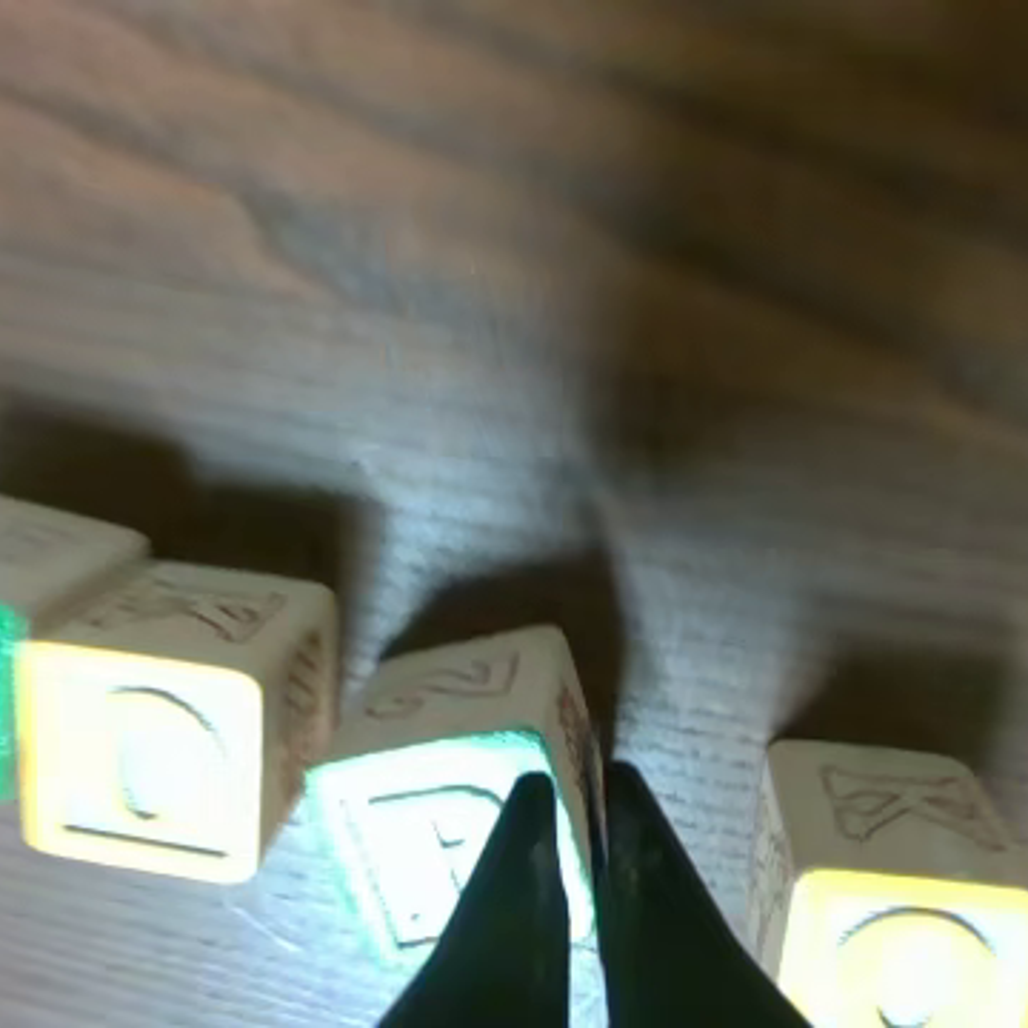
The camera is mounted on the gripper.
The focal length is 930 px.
### What's the yellow block at pixel (x=141, y=726)'s width, in centimetres?
about 3.1 centimeters

### For this image, determine the depth of the cube at pixel (x=178, y=683). (in centimetres)
about 10.9 centimeters

### Please determine how far apart the yellow block at pixel (x=141, y=726) and the cube at pixel (x=178, y=683) are. (in centimetres)
about 0.8 centimeters

